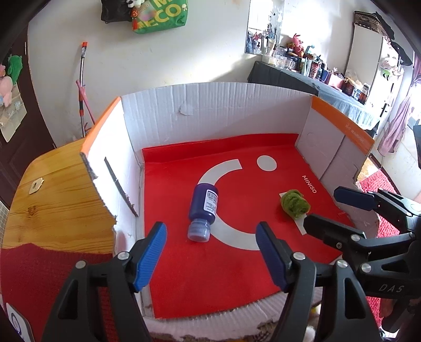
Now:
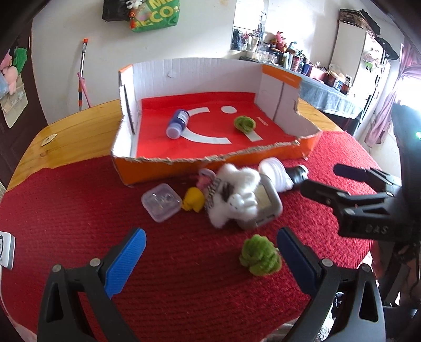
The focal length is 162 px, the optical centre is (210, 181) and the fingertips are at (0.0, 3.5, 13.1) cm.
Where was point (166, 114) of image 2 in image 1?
[181, 176]
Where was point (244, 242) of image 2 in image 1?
out of view
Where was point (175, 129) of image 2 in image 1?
[201, 231]
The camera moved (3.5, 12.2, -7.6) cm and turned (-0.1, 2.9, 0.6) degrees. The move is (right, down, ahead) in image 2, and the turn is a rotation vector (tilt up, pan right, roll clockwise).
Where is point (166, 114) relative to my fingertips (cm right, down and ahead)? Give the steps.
In image 1: (181, 176)
Lens distortion: too large to triangulate
Depth by eye ≈ 28.2 cm
Right of the camera ≈ -8.4 cm
Down from the camera ≈ -12.8 cm
From the fingertips = (right, down, depth) - fingertips = (-8.4, -12.8, 28.2) - (0.0, 3.5, 13.1) = (-8.4, -16.3, 15.1) cm
If I closed now, would that point be between the fingertips? no
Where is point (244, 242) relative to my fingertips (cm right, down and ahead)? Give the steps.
In image 1: out of view, so can't triangulate
Depth by eye ≈ 12.9 cm
Right of the camera ≈ 2.9 cm
Down from the camera ≈ 5.2 cm
From the fingertips = (right, down, depth) - fingertips = (2.9, 5.2, 12.9) - (0.0, 3.5, 13.1) = (2.9, 1.7, -0.2) cm
If I closed now, would that point be between the fingertips? maybe
